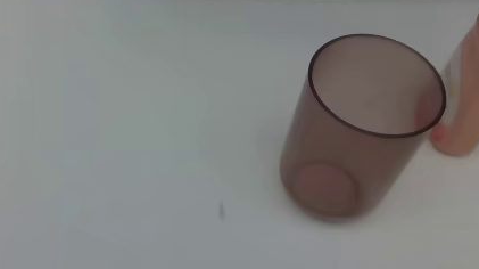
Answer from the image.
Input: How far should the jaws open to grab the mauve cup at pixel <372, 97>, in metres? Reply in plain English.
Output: The real-world width of the mauve cup at pixel <372, 97> is close to 0.069 metres.
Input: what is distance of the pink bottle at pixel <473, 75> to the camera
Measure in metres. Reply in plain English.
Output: From the lens, the pink bottle at pixel <473, 75> is about 0.425 metres away.
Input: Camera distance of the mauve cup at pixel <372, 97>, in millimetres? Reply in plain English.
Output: In camera coordinates, the mauve cup at pixel <372, 97> has a depth of 412 millimetres.
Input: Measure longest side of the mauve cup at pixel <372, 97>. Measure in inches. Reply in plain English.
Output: Measured end to end, the mauve cup at pixel <372, 97> is approximately 4.5 inches.
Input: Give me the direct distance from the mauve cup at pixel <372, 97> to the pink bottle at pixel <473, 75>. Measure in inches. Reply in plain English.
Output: The distance of the mauve cup at pixel <372, 97> from the pink bottle at pixel <473, 75> is about 2.7 inches.
